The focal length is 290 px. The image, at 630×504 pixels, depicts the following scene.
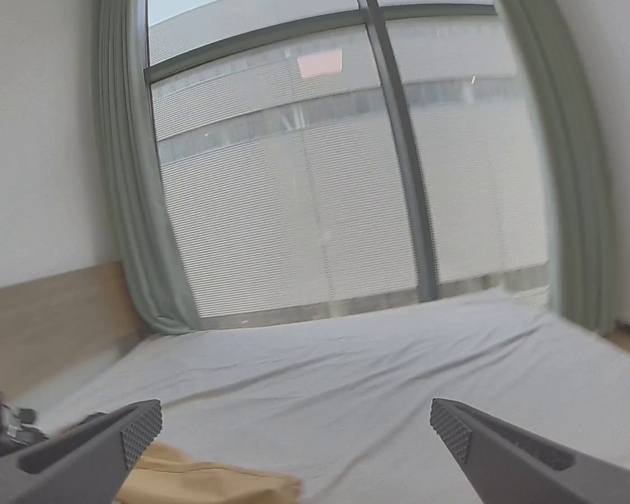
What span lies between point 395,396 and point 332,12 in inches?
76.82

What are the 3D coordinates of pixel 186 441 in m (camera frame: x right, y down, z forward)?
(-0.325, 0.488, 0.620)

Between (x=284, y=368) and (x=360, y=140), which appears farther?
(x=360, y=140)

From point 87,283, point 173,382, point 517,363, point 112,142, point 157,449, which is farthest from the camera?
point 112,142

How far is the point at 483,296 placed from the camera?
129.1 centimetres

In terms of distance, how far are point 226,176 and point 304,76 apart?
0.72 m

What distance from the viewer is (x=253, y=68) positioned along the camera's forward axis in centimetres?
148.9

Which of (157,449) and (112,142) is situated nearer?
(157,449)

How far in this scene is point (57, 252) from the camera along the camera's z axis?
3.434ft

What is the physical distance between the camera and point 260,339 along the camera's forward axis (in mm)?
1307

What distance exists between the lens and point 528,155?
133.1 cm

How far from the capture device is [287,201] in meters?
1.55

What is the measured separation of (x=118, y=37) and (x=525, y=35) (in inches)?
92.63

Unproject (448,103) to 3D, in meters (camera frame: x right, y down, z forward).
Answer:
(0.707, -0.771, 1.354)

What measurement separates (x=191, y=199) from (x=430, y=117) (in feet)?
4.53

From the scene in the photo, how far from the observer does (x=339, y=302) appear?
5.186ft

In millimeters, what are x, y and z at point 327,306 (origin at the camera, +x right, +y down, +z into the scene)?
(69, 300, 1586)

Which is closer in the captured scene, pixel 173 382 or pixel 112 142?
pixel 173 382

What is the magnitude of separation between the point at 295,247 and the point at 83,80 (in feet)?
5.47

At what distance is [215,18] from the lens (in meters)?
1.47

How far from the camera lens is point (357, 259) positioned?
1559mm

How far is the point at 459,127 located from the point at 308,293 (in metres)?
1.20

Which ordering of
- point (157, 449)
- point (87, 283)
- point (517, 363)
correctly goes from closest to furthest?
point (157, 449) → point (517, 363) → point (87, 283)
